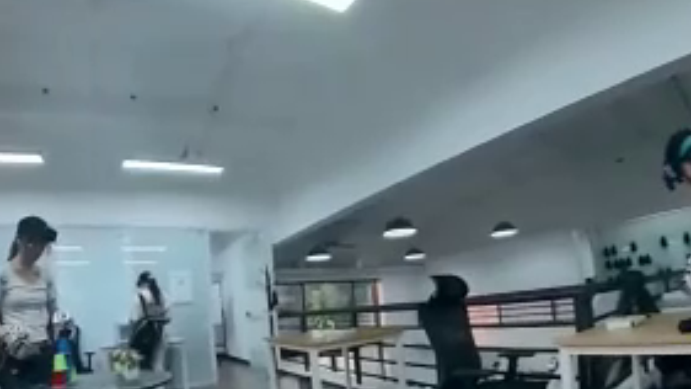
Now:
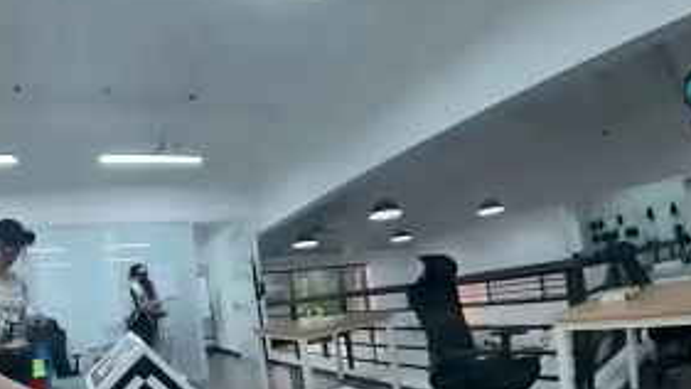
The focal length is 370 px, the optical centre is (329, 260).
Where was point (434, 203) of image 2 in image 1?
[448, 223]
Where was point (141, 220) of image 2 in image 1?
[159, 225]
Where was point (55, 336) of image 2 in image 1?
[72, 333]
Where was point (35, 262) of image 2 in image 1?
[55, 259]
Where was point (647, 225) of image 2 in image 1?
[660, 253]
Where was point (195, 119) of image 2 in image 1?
[217, 130]
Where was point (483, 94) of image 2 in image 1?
[500, 120]
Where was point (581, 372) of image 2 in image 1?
out of view
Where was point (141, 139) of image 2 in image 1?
[165, 146]
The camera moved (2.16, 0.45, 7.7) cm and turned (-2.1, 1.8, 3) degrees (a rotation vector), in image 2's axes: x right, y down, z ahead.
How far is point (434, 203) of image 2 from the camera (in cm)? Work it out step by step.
In image 1: (448, 223)
Lens distortion: small
Corrected for the turn = (448, 223) rotated by (2.1, -1.8, -3) degrees = (433, 204)
Disparity in x = 433 − 434 = -1 px, too small to triangulate
Depth by eye ≈ 576.5 cm
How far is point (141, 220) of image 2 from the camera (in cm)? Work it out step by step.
In image 1: (159, 225)
Lens distortion: too large to triangulate
Depth by eye ≈ 482.2 cm
